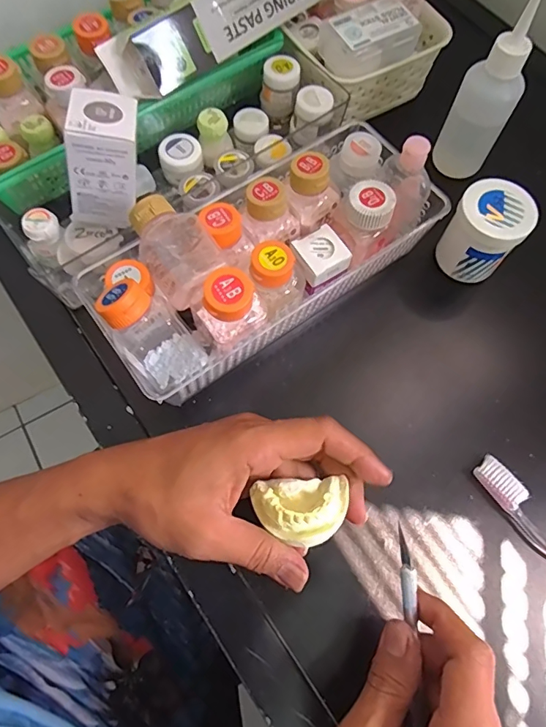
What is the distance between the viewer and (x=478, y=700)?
0.21 meters

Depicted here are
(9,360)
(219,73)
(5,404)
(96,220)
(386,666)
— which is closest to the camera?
(386,666)

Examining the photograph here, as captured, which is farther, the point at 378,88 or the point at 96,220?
the point at 378,88

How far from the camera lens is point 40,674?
1.218ft

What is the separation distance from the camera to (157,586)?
0.43 m

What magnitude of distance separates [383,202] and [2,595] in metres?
0.46

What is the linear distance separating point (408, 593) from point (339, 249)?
0.23 m

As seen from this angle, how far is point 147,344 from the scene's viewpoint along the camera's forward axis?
0.33m

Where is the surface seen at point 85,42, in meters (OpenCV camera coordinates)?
(-0.157, -0.269, 0.389)

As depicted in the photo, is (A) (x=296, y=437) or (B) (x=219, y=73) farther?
(B) (x=219, y=73)

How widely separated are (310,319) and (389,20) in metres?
0.27

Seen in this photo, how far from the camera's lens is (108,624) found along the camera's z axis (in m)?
0.40

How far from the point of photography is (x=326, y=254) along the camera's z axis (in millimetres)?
348

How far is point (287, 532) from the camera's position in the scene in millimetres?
273

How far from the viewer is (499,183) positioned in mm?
351

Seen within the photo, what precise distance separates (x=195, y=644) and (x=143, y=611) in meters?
0.07

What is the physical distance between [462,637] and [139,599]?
292 millimetres

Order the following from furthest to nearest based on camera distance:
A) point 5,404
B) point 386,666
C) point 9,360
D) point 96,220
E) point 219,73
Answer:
point 5,404
point 9,360
point 219,73
point 96,220
point 386,666

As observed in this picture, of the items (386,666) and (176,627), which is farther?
(176,627)

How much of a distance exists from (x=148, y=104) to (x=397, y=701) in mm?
445

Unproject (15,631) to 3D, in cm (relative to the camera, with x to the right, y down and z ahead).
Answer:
(-21.3, 22.2, 38.4)

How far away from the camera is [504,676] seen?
0.29 meters

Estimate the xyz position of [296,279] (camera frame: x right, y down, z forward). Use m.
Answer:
(0.017, -0.062, 0.340)
